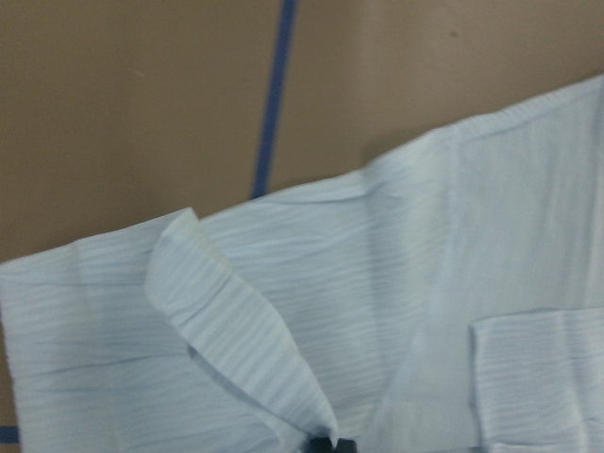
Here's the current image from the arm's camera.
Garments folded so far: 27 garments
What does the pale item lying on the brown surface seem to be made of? It seems to be made of thin, crinkled fabric.
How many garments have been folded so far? 27 garments
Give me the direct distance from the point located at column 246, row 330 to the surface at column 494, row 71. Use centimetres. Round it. 25
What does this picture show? A close-up of pale, crinkled fabric with a folded strip and a patch on it, lying on a brown surface marked with dark blue lines.
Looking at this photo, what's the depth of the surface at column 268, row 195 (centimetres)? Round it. 28
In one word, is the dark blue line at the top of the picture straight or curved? Straight
